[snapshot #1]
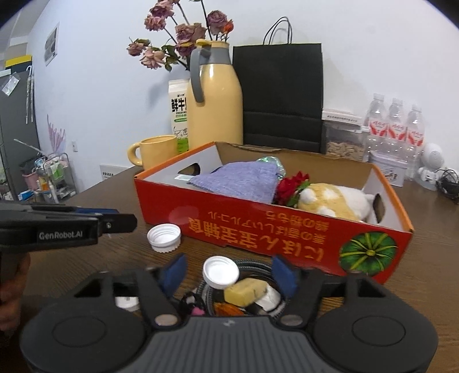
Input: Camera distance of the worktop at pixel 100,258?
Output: It's roughly 22.7cm from the lens.
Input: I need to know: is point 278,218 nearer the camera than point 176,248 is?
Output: Yes
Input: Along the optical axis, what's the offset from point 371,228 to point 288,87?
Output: Point 288,87 is 31.1cm farther back.
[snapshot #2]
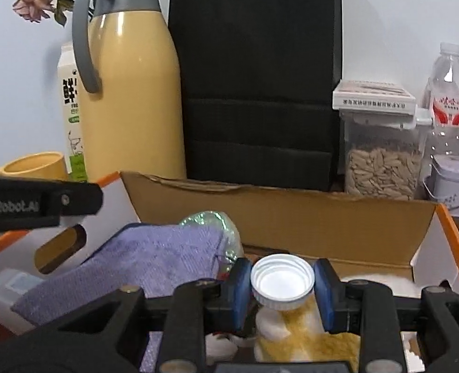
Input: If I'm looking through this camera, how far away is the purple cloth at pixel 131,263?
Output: Somewhere near 23.3cm.
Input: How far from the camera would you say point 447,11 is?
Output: 40.7cm.
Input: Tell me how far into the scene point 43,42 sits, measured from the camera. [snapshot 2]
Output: It's 73.3cm away.
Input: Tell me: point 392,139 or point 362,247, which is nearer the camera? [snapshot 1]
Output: Should be point 362,247.
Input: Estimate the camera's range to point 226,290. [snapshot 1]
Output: 16.0cm or so.
